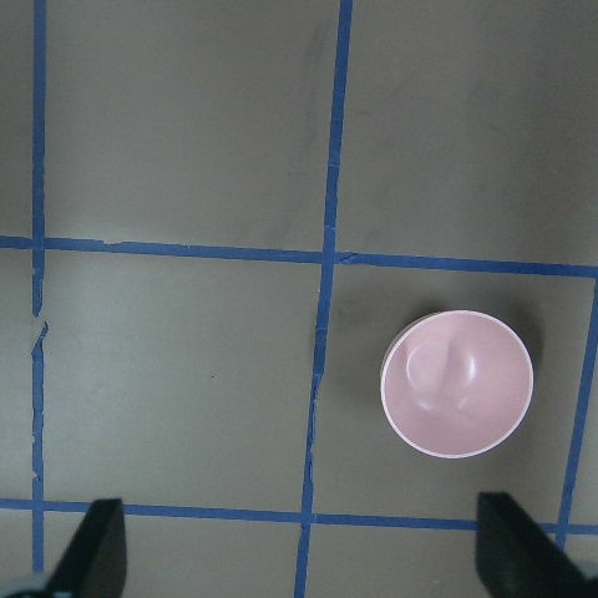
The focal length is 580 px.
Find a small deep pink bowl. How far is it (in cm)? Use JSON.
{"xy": [457, 374], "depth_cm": 49.4}
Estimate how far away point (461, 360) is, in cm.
49.1
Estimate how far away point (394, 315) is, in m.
0.493
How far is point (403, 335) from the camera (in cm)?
44.1
